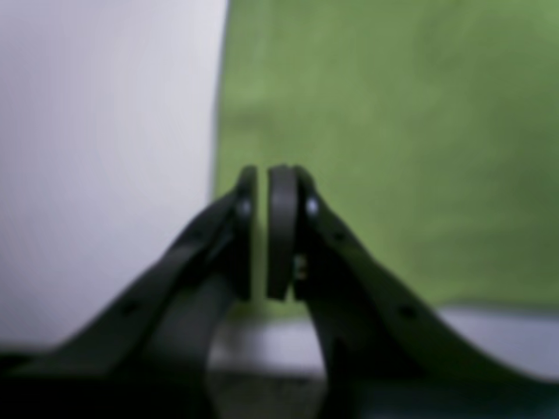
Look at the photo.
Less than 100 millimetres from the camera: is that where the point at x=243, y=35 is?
no

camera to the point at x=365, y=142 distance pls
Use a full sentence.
The depth of the point at x=365, y=142 is 151 millimetres.

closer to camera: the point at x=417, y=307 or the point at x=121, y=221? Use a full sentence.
When the point at x=417, y=307 and the point at x=121, y=221 are compared by distance to the camera, the closer is the point at x=417, y=307.

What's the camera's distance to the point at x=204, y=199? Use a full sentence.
The z-distance from the camera to the point at x=204, y=199 is 144 millimetres.

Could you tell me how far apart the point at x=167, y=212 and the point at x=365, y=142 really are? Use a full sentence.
From the point at x=167, y=212 to the point at x=365, y=142 it is 98 millimetres.

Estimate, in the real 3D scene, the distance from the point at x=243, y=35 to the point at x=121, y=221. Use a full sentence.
Measured in 3D, the distance from the point at x=243, y=35 to the point at x=121, y=221 is 99 millimetres.

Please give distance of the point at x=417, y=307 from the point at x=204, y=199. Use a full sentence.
From the point at x=417, y=307 to the point at x=204, y=199 it is 104 millimetres.

